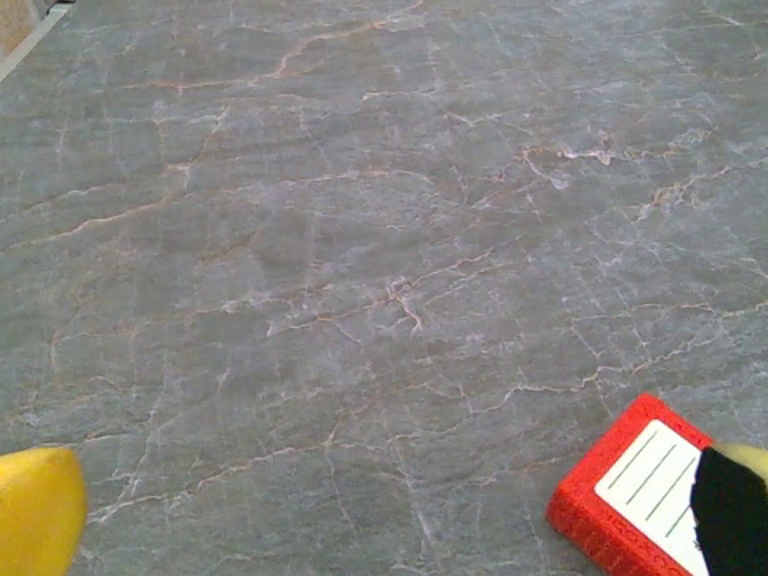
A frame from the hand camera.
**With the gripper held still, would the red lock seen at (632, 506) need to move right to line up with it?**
nope

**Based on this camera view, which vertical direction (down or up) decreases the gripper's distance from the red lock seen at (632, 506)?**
down

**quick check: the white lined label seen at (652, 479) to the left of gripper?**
nope

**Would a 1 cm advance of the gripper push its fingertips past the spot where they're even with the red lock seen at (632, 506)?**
nope

